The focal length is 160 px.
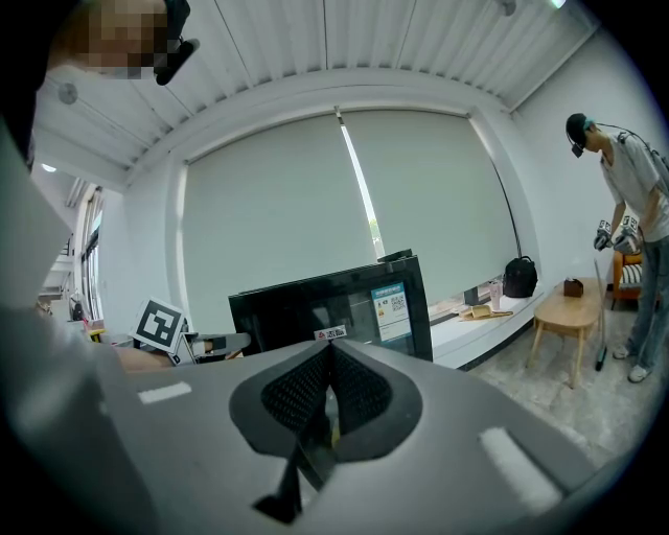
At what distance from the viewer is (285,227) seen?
1.162 m

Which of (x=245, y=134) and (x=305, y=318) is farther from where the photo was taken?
(x=245, y=134)

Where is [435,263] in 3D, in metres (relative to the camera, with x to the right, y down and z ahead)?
(0.812, -0.006, 1.139)

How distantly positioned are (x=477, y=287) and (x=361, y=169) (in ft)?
4.983

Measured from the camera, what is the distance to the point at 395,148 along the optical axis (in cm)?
117.6

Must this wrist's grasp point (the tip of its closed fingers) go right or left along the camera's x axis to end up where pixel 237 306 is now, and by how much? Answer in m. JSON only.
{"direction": "left", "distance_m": 0.175}

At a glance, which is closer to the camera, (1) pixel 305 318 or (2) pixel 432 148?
(1) pixel 305 318

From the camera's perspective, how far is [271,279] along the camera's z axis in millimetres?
1149

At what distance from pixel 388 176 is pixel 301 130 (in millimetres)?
915

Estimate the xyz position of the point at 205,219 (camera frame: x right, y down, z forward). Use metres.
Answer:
(-1.164, -0.405, 1.173)

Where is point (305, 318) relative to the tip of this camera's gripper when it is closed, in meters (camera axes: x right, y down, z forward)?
(-0.044, 0.044, 0.169)

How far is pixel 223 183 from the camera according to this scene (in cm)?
118.3

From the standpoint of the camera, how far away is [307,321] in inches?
10.84

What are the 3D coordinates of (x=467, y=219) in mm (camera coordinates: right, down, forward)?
(1212, -405, 1151)

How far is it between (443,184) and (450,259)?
680 mm

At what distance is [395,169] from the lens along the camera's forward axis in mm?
1167

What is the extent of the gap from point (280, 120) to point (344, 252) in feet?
4.649

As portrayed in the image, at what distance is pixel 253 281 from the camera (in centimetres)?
115.0

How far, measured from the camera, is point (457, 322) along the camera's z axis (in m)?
1.144

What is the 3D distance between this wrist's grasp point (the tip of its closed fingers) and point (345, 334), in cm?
18.9

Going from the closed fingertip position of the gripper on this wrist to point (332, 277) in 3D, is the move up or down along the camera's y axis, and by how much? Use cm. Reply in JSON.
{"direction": "up", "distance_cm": 3.0}

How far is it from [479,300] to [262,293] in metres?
1.864

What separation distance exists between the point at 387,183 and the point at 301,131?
935mm

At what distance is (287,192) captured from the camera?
3.846 feet

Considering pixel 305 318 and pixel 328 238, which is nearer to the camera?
pixel 305 318
